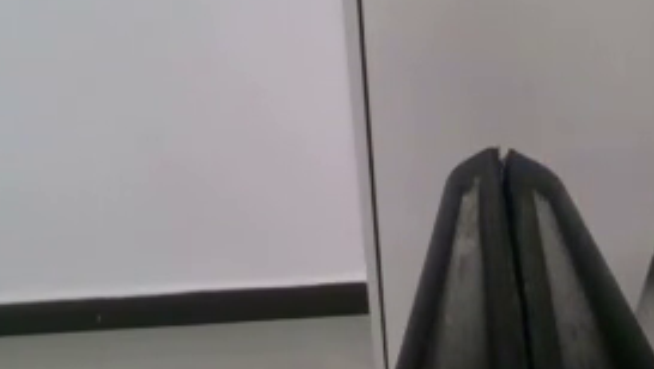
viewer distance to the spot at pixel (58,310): 1.222 m
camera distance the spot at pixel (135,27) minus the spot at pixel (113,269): -0.288 m
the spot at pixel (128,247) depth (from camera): 1.143 m
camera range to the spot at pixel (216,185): 1.053 m
